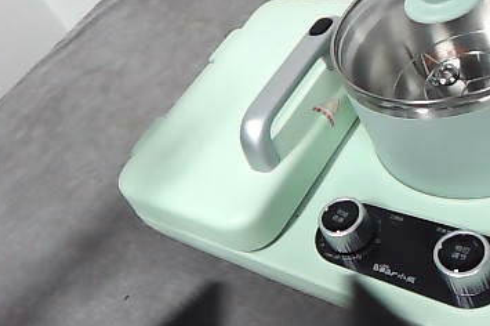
How far do I shift left or right to line up with the lid seen at (474, 21)? -> Right: 12 cm.
How far is the lid seen at (474, 21) in front of your fingers, counting only the gripper's forward direction? -> ~29 cm.
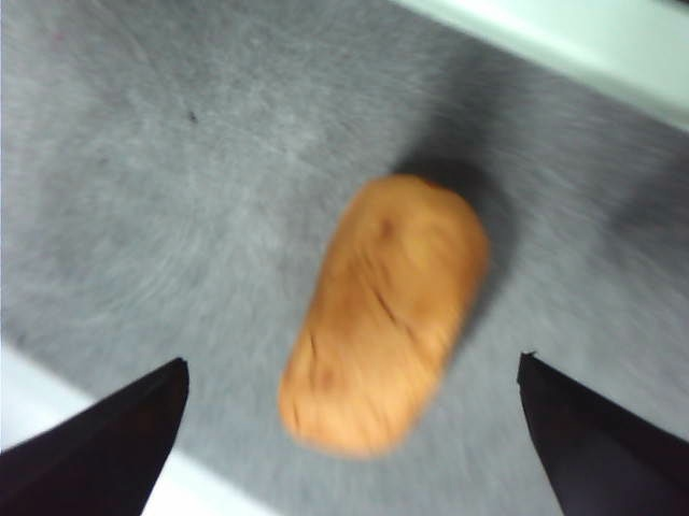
How far is the potato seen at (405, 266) in front of your fingers, counting only the gripper's forward direction? -> ~2 cm.
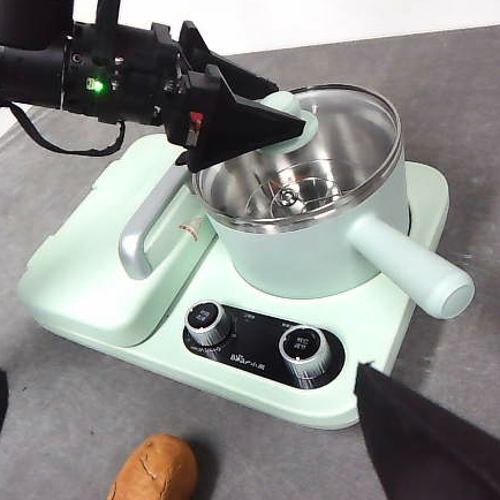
How far is the lid seen at (267, 190) in front of your fingers, counting only the gripper's forward direction? -> ~30 cm.
